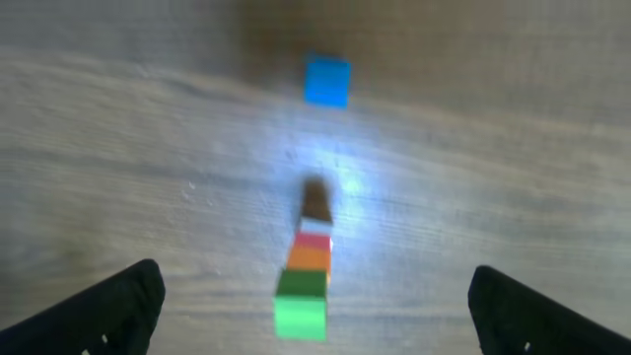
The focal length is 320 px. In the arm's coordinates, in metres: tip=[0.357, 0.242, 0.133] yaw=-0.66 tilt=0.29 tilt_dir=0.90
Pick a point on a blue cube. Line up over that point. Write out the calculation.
Blue cube: at (327, 68)
Where the gripper would land: (331, 159)
Error right in the image ≈ 0.000 m
Error up in the image ≈ 0.063 m
Image right, in the arm's axes = (cos(yaw), sin(yaw)) = (cos(-0.66), sin(-0.66)) = (0.790, -0.613)
Image up, in the arm's axes = (-sin(yaw), cos(yaw)) = (0.613, 0.790)
Move = error right × image right + error up × image up = 0.000 × (0.790, -0.613) + 0.063 × (0.613, 0.790) = (0.039, 0.050) m
Goal = tip + move = (0.357, 0.242) + (0.039, 0.050) = (0.396, 0.292) m
Distance to move = √(0.039² + 0.050²) = 0.063 m
Lined up already (within 0.02 m)? 0.063 ≥ 0.02, so no
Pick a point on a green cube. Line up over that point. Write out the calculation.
Green cube: at (301, 291)
Where the gripper would land: (331, 159)
Error right in the image ≈ -0.013 m
Error up in the image ≈ -0.047 m
Image right, in the arm's axes = (cos(yaw), sin(yaw)) = (cos(-0.66), sin(-0.66)) = (0.790, -0.613)
Image up, in the arm's axes = (-sin(yaw), cos(yaw)) = (0.613, 0.790)
Move = error right × image right + error up × image up = -0.013 × (0.790, -0.613) + (-0.047) × (0.613, 0.790) = (-0.039, -0.029) m
Goal = tip + move = (0.357, 0.242) + (-0.039, -0.029) = (0.318, 0.213) m
Distance to move = √((-0.039)² + (-0.029)²) = 0.049 m
Lined up already (within 0.02 m)? 0.049 ≥ 0.02, so no
